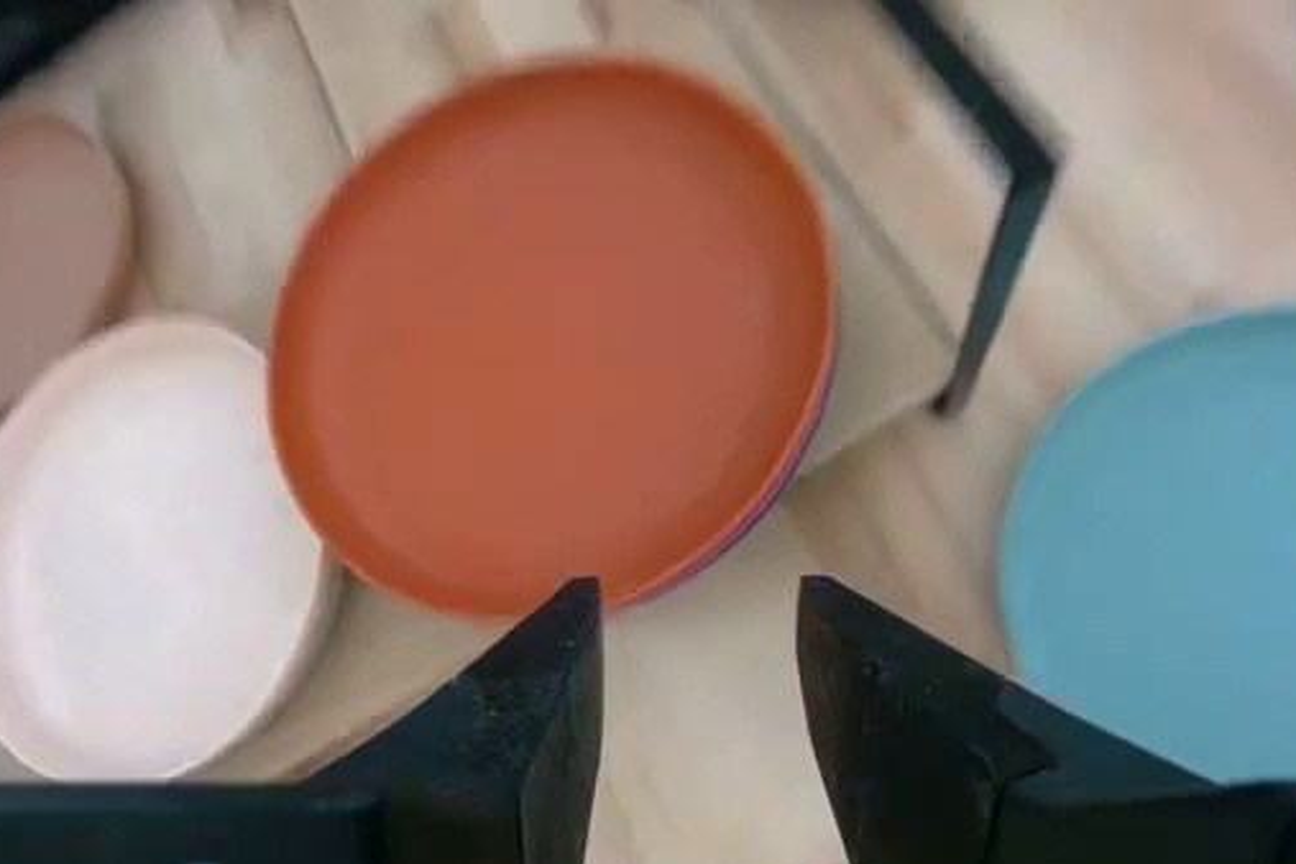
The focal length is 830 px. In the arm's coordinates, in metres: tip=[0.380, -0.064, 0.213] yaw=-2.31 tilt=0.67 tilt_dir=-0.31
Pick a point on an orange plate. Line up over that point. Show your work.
Orange plate: at (561, 323)
Where the gripper would land: (846, 645)
Gap right in the image ≈ -0.086 m
Gap up in the image ≈ 0.111 m
Image right, in the arm's axes = (cos(yaw), sin(yaw)) = (cos(-2.31), sin(-2.31)) = (-0.674, -0.739)
Image up, in the arm's axes = (-sin(yaw), cos(yaw)) = (0.739, -0.674)
Move = gap right × image right + gap up × image up = -0.086 × (-0.674, -0.739) + 0.111 × (0.739, -0.674) = (0.140, -0.011) m
Target = tip + move = (0.380, -0.064) + (0.140, -0.011) = (0.520, -0.075) m
Length of the move = √(0.140² + (-0.011)²) = 0.140 m
Lined up before moving (within 0.02 m)? 0.140 ≥ 0.02, so no
